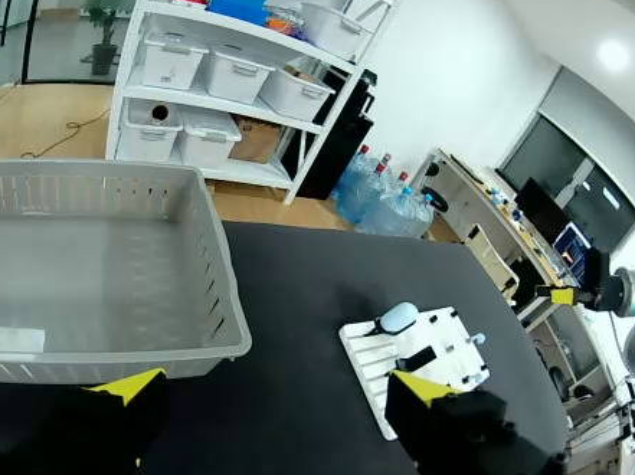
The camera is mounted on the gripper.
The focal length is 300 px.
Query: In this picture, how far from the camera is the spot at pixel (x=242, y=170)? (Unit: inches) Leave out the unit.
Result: 68.2
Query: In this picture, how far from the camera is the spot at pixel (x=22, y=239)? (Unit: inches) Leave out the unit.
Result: 8.8
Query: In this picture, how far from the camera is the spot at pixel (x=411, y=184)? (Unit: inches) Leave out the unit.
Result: 112.4
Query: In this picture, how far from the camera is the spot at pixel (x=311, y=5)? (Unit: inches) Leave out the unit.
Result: 49.3
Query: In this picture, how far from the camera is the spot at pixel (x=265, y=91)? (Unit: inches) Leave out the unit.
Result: 59.1
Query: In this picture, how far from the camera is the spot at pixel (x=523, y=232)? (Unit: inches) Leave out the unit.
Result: 83.6
